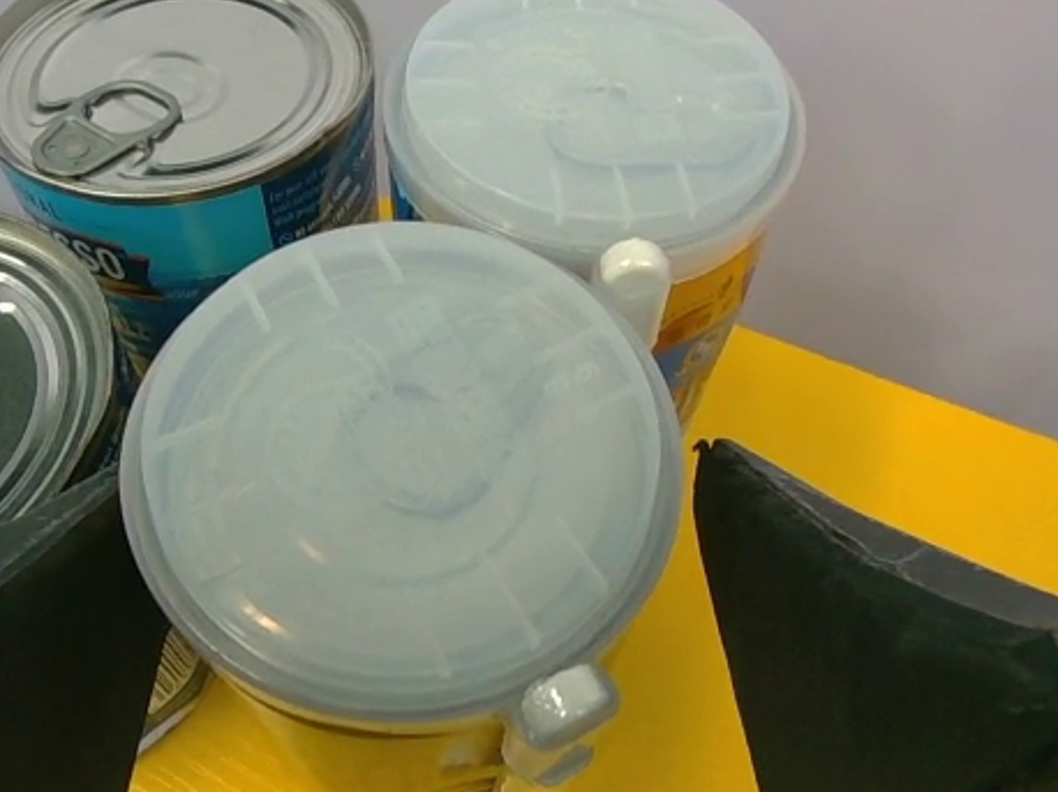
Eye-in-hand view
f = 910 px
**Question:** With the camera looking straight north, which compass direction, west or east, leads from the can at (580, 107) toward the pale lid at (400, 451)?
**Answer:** West.

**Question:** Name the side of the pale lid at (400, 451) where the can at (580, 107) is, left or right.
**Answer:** Right.

